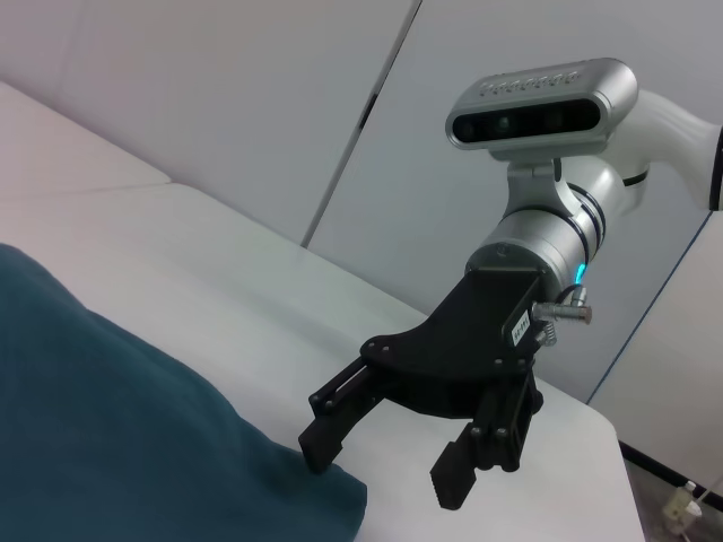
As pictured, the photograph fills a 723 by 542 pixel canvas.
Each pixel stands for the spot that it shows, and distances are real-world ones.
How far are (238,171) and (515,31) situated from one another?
14.00 inches

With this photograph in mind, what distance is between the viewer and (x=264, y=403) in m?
0.461

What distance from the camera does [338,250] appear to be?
836 mm

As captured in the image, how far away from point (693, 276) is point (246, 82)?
600 millimetres

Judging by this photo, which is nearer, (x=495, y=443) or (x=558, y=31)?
(x=495, y=443)

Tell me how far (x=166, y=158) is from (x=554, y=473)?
1.914 feet

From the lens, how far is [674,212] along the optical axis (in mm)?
749

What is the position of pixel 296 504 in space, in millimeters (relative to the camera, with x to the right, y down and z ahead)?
(-31, 122, 368)

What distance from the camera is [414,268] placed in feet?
2.690

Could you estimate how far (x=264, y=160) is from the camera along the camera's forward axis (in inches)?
32.78

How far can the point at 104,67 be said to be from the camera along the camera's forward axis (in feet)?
2.803

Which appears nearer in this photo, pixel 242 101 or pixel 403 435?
pixel 403 435

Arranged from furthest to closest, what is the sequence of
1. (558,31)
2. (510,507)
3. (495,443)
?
(558,31), (510,507), (495,443)

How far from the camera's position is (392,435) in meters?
0.502

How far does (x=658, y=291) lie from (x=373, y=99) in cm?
38.7

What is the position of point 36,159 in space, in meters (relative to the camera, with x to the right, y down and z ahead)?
(-0.314, -0.115, 0.689)

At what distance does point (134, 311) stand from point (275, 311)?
0.481ft

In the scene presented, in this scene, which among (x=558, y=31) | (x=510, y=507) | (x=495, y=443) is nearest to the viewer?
(x=495, y=443)

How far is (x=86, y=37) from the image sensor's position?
0.851 m

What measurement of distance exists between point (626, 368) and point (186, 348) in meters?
0.645

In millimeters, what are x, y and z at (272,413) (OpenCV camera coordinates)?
(-53, 91, 453)

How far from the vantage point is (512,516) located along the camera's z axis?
47.4 centimetres
